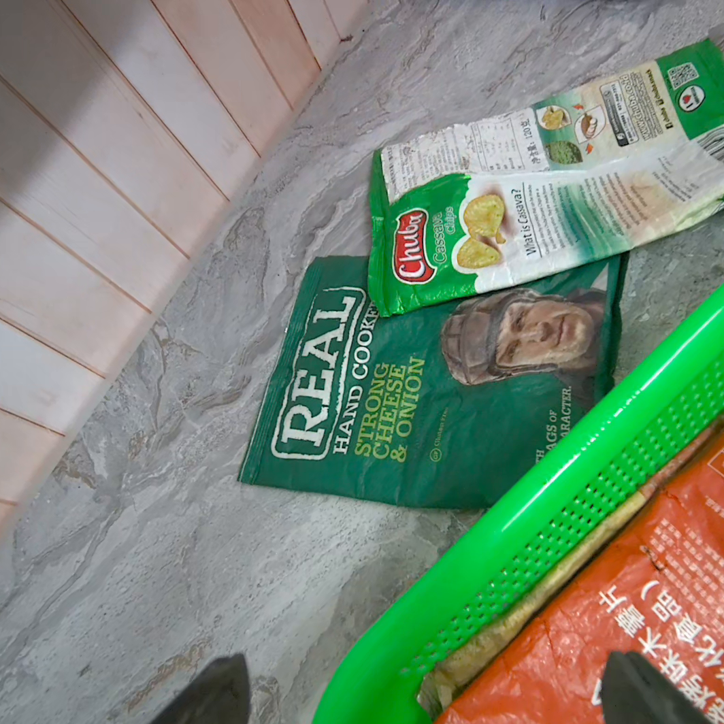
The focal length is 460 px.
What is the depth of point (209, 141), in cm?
46.2
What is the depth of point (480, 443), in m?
0.281
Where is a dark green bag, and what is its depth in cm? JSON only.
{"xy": [416, 408], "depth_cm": 31.8}
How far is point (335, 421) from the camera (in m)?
0.333
